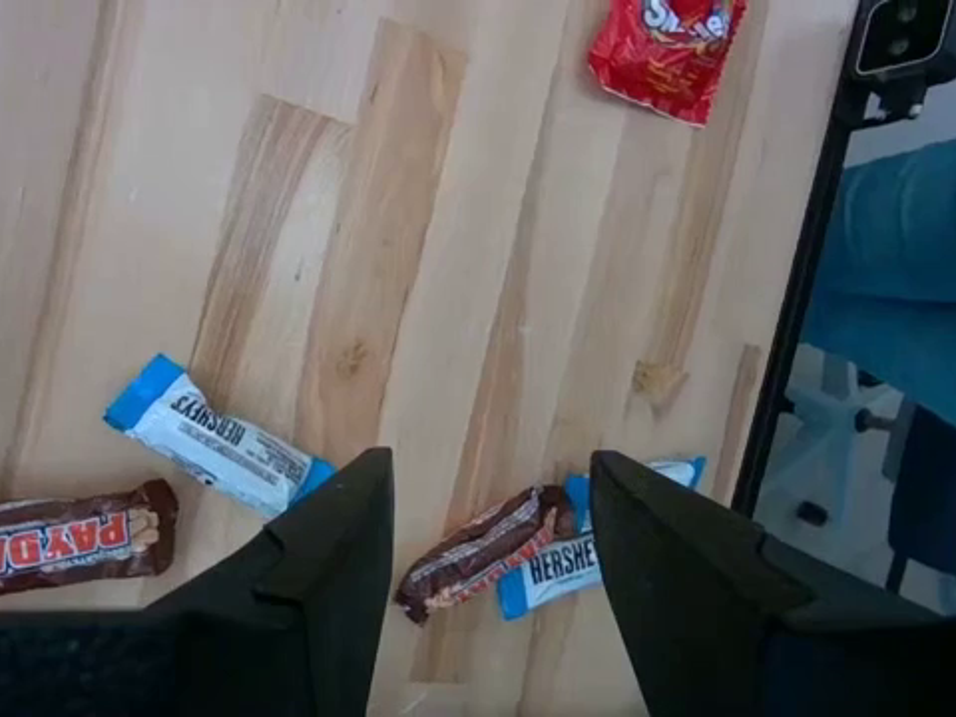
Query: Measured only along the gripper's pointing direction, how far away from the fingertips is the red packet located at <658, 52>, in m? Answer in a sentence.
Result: The along-axis distance from the fingertips to the red packet located at <658, 52> works out to 0.245 metres.
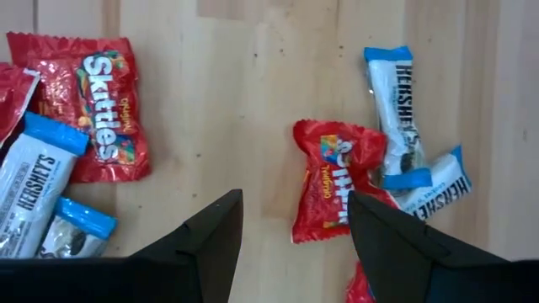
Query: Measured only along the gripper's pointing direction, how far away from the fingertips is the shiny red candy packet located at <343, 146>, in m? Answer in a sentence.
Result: The along-axis distance from the fingertips to the shiny red candy packet located at <343, 146> works out to 0.051 metres.
